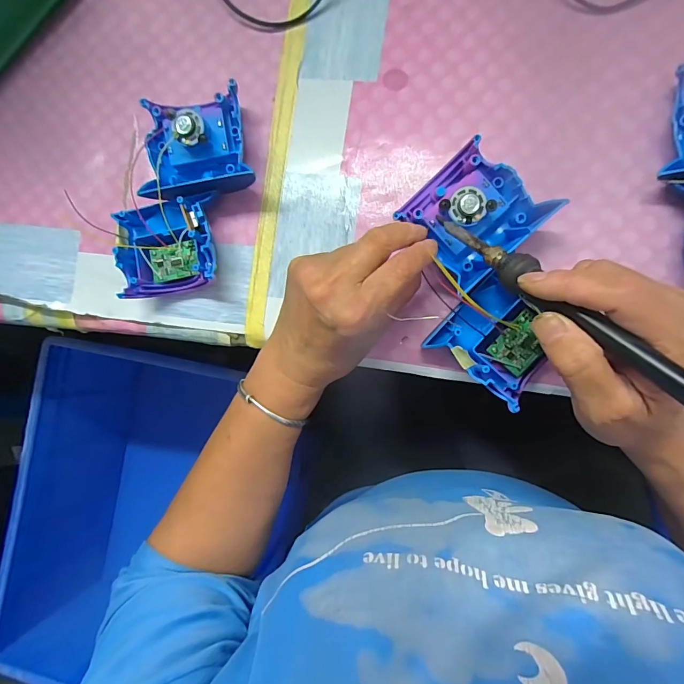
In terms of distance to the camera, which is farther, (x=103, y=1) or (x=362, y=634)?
(x=103, y=1)

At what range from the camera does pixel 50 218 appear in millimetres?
375

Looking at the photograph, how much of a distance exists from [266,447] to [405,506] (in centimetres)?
11.1

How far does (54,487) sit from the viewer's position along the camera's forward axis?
68.5 centimetres

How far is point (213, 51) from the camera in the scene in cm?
35.2

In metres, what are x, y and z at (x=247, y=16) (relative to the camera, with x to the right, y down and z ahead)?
(-0.083, -0.284, 0.343)

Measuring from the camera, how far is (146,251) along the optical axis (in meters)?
0.334

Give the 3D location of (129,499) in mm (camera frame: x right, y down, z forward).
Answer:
(-471, 350, 872)

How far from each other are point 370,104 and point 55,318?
1.149 ft

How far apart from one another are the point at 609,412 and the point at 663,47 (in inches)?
11.57

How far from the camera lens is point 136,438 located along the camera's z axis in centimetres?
87.2

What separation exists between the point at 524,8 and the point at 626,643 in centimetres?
42.8

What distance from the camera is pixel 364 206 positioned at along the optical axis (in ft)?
1.081

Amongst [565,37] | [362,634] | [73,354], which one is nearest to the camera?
[362,634]

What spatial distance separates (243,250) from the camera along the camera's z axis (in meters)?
0.348

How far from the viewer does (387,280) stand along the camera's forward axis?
0.787 ft

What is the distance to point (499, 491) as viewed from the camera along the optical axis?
324mm

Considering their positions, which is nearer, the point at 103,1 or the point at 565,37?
the point at 565,37

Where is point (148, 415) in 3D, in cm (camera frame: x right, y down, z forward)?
(-44.0, 16.6, 89.3)

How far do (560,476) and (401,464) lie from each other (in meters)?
0.157

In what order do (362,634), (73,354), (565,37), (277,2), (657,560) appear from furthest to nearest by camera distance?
1. (73,354)
2. (277,2)
3. (565,37)
4. (657,560)
5. (362,634)

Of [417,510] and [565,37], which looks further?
[565,37]

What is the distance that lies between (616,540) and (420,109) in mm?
341
